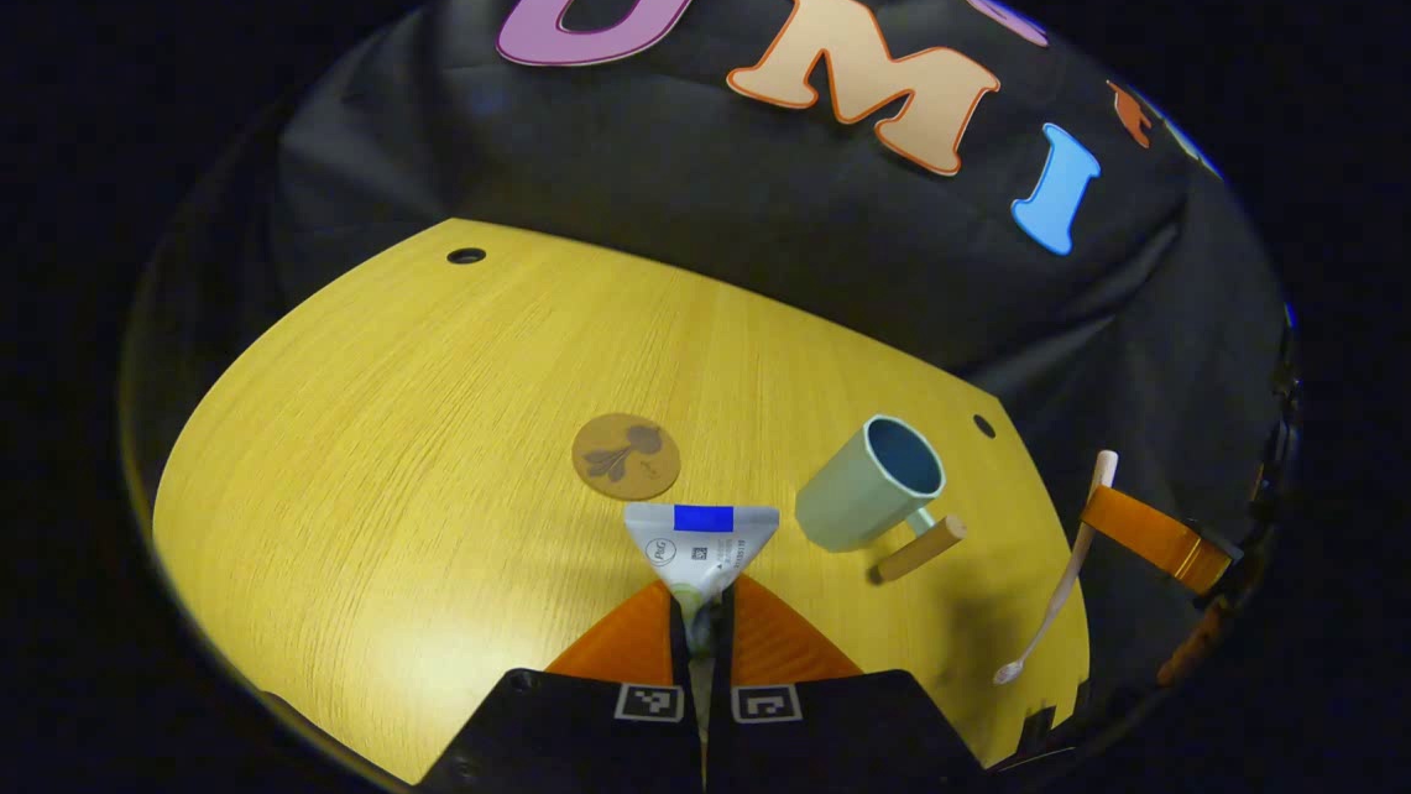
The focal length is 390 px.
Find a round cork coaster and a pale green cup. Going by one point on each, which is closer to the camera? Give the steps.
Round cork coaster: pixel (627, 455), depth ≈ 28.5 cm
Pale green cup: pixel (872, 485), depth ≈ 22.7 cm
Comparison: 22.7 < 28.5
Closer to the camera: pale green cup
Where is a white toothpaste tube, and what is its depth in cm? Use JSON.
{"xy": [700, 541], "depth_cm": 12.8}
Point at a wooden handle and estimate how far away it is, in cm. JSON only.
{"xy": [921, 548], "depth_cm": 22.4}
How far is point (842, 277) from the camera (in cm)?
54.6
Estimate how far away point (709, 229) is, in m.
0.499
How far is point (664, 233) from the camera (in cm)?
50.6
